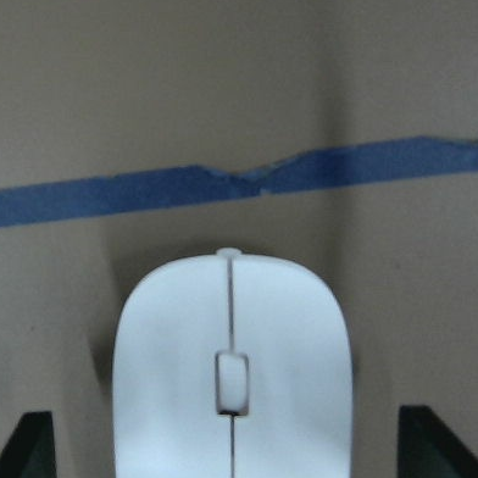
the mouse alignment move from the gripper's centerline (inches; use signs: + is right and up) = [0.0, 1.1]
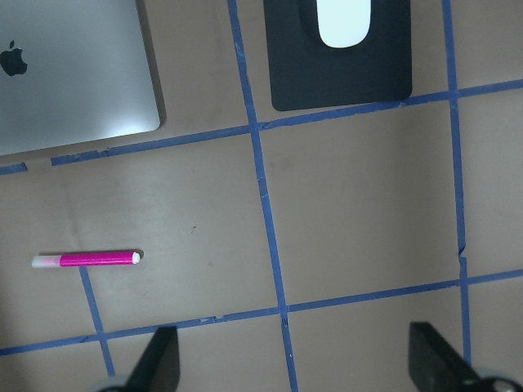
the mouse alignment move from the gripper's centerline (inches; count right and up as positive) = [3.0, 8.7]
